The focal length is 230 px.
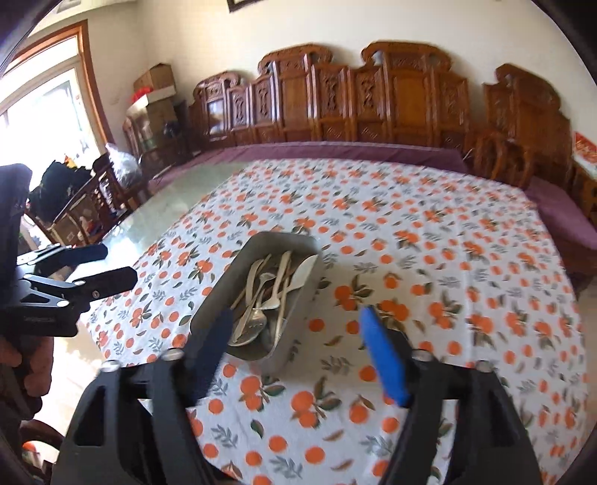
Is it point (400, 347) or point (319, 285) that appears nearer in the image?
point (400, 347)

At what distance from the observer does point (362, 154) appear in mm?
1028

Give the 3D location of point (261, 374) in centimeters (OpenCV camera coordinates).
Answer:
(-4.4, 14.7, 24.6)

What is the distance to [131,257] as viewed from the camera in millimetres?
506

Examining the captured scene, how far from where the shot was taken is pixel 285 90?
1.23 meters

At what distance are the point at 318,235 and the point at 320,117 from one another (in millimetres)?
1128

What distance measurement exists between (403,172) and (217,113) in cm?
160.9

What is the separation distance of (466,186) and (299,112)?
1147 mm

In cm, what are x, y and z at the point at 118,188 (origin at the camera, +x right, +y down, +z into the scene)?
(-107.2, -37.7, 103.2)

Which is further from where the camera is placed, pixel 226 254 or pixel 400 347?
pixel 226 254

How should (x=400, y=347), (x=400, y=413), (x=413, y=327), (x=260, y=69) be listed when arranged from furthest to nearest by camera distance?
1. (x=260, y=69)
2. (x=413, y=327)
3. (x=400, y=413)
4. (x=400, y=347)

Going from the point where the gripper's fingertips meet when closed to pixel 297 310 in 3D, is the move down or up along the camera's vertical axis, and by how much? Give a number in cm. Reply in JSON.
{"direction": "down", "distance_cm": 3.4}

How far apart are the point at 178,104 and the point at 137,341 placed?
2.21 meters

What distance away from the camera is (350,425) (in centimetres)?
19.1

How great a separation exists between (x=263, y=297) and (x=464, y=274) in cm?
32.4

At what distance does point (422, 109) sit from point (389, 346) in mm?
1351

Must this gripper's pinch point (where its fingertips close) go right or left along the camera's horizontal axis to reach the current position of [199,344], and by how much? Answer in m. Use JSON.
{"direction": "left", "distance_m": 0.042}

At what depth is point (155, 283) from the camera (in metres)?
0.41

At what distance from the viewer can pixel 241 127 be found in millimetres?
1503

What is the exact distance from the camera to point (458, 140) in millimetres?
923

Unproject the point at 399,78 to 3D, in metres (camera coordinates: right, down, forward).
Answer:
(0.566, -0.956, 0.907)

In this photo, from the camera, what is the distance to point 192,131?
1.73m

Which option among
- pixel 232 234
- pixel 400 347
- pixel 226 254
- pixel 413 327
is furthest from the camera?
pixel 232 234

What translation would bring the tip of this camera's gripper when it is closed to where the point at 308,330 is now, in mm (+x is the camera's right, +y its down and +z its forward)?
(14, 68, 164)

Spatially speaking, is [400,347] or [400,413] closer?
[400,347]

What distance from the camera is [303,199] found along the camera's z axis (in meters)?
0.55

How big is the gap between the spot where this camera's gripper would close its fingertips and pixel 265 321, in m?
0.17
